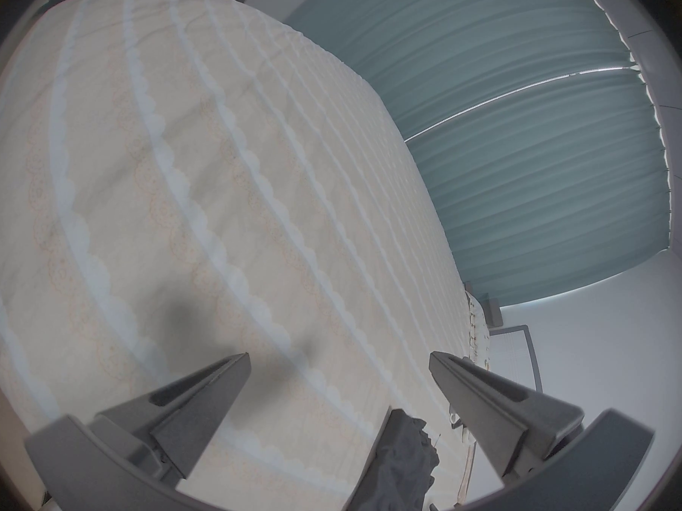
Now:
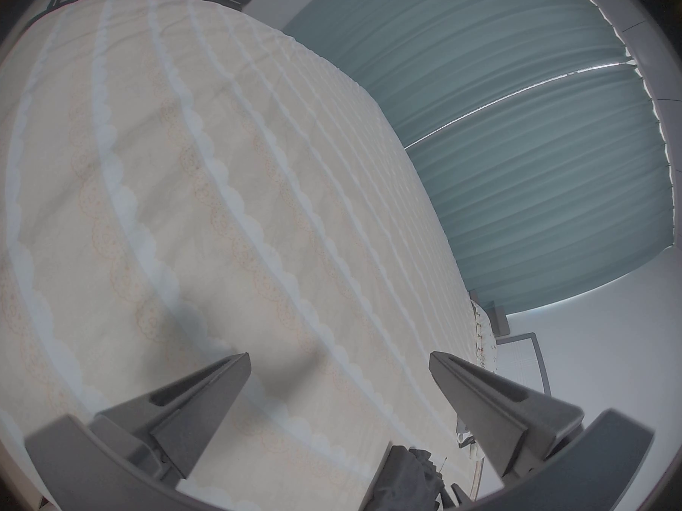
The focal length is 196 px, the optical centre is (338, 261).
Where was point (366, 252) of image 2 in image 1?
[369, 235]
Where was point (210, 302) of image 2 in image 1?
[251, 267]
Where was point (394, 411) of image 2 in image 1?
[393, 377]
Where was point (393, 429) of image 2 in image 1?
[393, 394]
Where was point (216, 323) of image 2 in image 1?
[255, 283]
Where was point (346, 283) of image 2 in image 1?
[354, 261]
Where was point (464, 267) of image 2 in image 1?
[459, 259]
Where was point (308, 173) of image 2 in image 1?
[322, 165]
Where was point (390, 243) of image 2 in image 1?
[390, 230]
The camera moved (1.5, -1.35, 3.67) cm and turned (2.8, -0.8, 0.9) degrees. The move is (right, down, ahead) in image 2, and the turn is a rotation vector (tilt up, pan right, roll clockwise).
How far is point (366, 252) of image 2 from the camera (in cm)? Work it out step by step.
Match in image 1: (369, 235)
Lens distortion: small
Corrected for the turn = (369, 235) rotated by (-2.8, 0.8, -0.9) degrees = (371, 244)
Disparity in y = 244 - 252 = -8 px, too small to triangulate
Depth by eye ≈ 27.0 cm
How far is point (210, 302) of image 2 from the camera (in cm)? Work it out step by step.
Match in image 1: (251, 267)
Lens distortion: too large to triangulate
Depth by eye ≈ 11.0 cm
